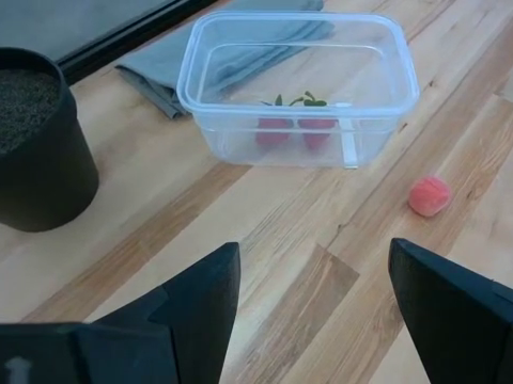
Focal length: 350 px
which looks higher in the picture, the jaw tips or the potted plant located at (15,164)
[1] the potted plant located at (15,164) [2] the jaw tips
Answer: [1] the potted plant located at (15,164)
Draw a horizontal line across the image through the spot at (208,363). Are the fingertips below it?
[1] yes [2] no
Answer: [2] no
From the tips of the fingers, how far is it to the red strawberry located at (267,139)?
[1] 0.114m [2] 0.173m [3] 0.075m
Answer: [2] 0.173m
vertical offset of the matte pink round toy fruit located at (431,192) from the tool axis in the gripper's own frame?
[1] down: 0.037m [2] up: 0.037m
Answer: [1] down: 0.037m
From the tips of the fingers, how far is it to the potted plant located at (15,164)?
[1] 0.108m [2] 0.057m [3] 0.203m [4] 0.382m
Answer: [3] 0.203m
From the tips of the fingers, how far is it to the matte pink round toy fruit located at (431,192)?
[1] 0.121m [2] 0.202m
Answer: [2] 0.202m
